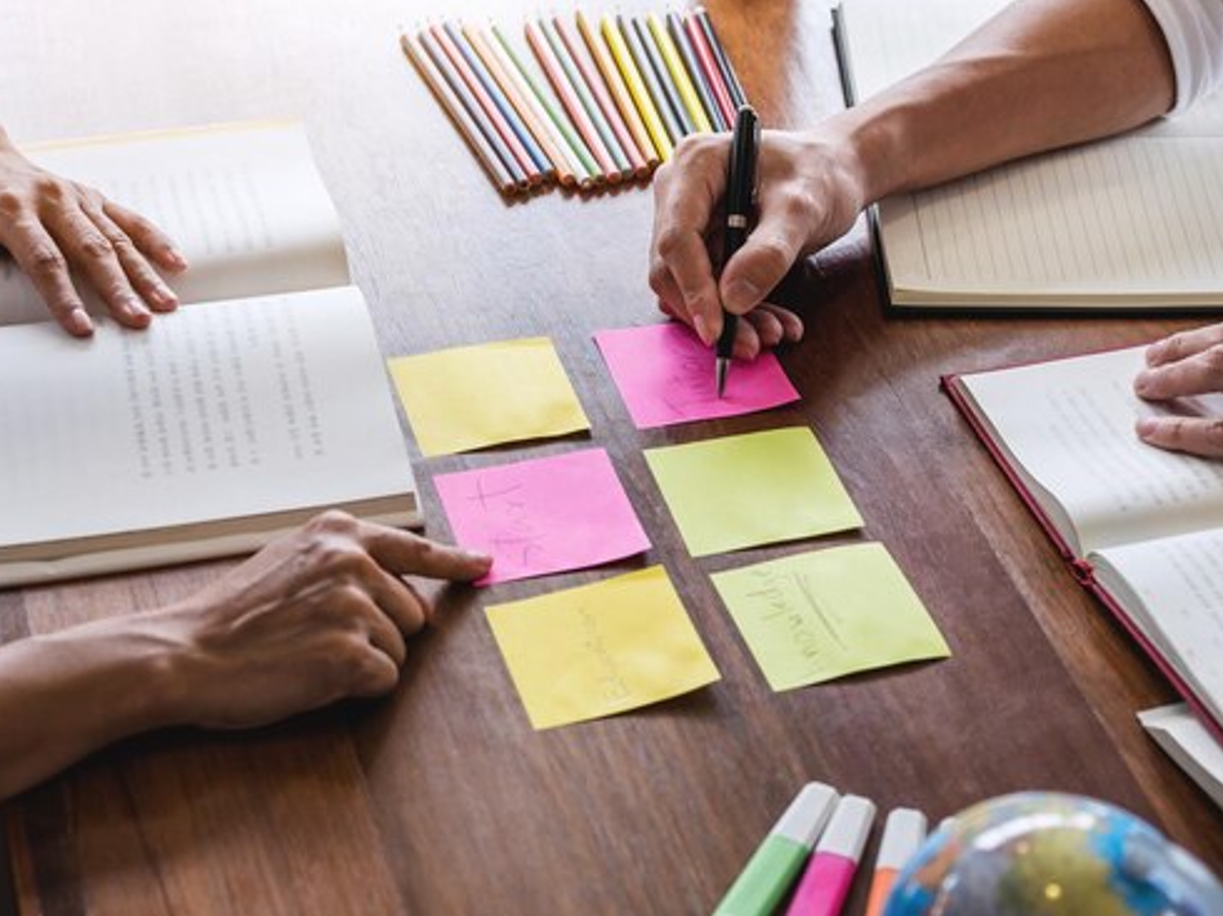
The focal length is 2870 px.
Need the pink sticky note at <542, 515>'s length. Measure in centimeters. Number only.
Answer:
7.3
how long is the yellow sticky note at <600, 647>
Measure in centimeters. Number only.
Answer:
7.2
Depth-wise, the open book at <1084, 198> or the green sticky note at <829, 615>: which comes first?
Answer:
green sticky note
